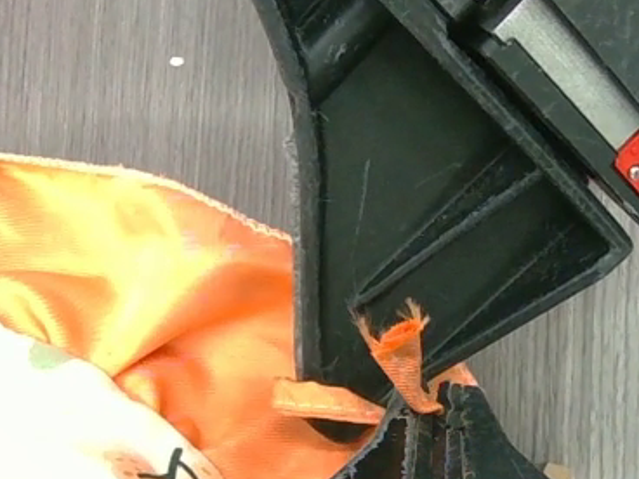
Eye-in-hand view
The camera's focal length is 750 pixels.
**Question:** Of pixel (544, 113) and pixel (341, 386), which sits deeper in the scene?
**Answer:** Pixel (341, 386).

**Question:** How far is it from pixel (401, 250) over to pixel (341, 386)?
**Answer:** About 3.4 centimetres.

**Question:** Which object has the greater depth, pixel (238, 56) or pixel (346, 353)?
**Answer:** Pixel (238, 56).

**Question:** Determine whether pixel (217, 420) is positioned at a distance of less than 10 centimetres from the camera.
**Answer:** No.

**Question:** Say the depth of pixel (344, 125).
**Answer:** About 13.7 centimetres.

**Question:** What's the camera depth reading for pixel (401, 250)?
**Answer:** About 14.7 centimetres.

